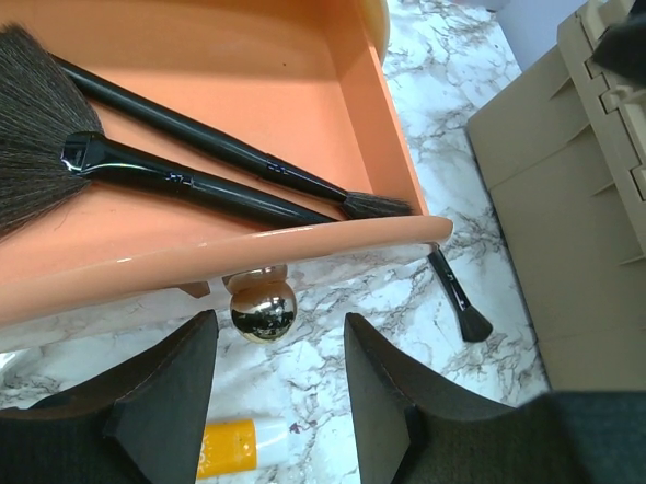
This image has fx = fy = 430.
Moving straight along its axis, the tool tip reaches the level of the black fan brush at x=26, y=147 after 3.9 centimeters.
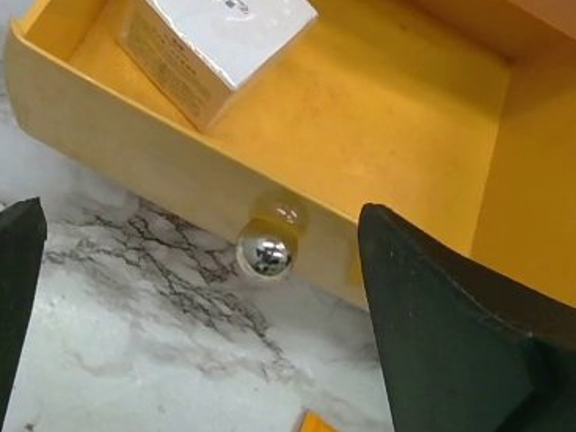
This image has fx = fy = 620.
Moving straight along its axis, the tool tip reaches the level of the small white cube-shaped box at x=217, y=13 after 11.0 centimeters.
